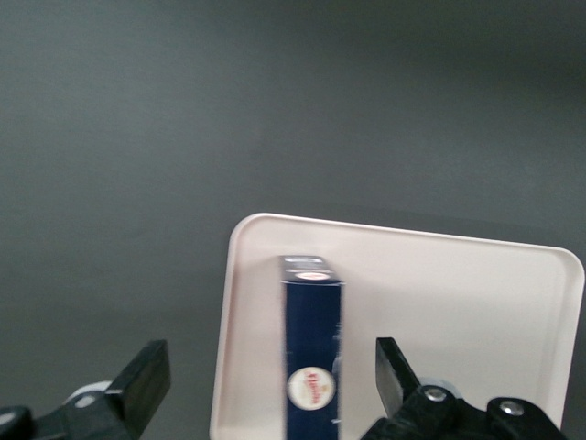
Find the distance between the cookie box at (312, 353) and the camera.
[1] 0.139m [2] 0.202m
[2] 0.202m
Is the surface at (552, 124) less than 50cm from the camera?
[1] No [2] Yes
[2] Yes
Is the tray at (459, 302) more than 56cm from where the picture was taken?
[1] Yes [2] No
[2] No
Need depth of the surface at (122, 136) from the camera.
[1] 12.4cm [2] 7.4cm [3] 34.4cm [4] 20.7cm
[3] 34.4cm
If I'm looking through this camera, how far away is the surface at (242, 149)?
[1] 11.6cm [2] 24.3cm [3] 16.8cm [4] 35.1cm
[4] 35.1cm
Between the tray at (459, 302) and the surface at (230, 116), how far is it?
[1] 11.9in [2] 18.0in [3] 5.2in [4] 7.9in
[1] 11.9in
